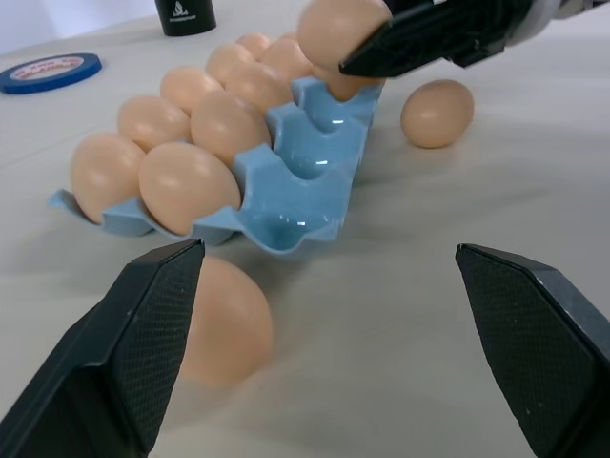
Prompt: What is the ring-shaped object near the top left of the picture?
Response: It is a roll of tape.

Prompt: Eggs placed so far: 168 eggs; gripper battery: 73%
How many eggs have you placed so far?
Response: I have placed 168 eggs so far.

Prompt: What depth does the camera see the surface at [156, 305] at?
Response: Roughly 71 millimeters

Prompt: The egg carton located at [315, 162] is how far from the camera?
Response: Roughly 216 millimeters

Prompt: what depth is the surface at [499, 52] at
Response: Roughly 192 millimeters

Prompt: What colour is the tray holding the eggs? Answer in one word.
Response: Blue

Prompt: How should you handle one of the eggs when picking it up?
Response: Close your fingers slowly and grip it gently, so that the shell doesn't crack or slip.

